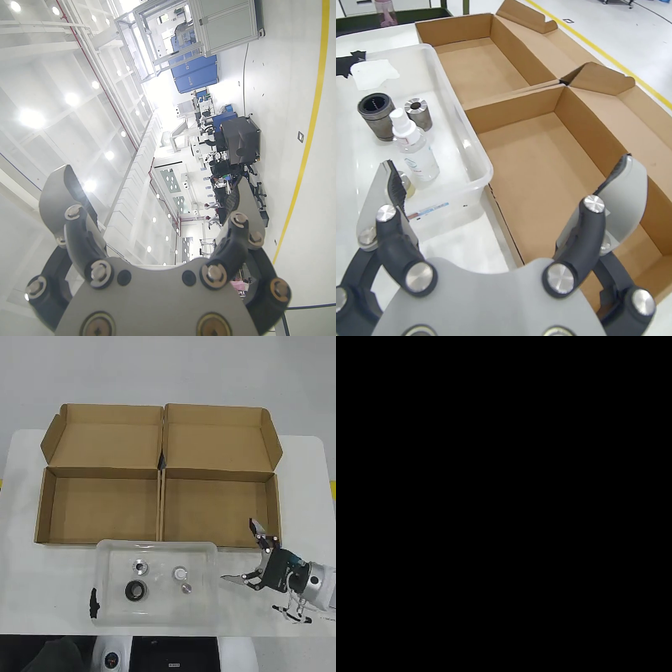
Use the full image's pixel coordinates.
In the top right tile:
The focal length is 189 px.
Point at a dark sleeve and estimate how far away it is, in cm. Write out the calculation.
Position in the image: (373, 117)
Edge pixels: (368, 125), (394, 107)
Span in pixels = √((394 − 368)² + (125 − 107)²) = 32 px
Physical span ≈ 5.2 cm
Distance = focal length × physical span ÷ span in pixels = 189 × 5.2 ÷ 32 = 30.7 cm
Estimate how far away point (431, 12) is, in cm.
100.1
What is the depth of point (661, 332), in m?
0.217
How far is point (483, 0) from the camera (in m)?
2.337
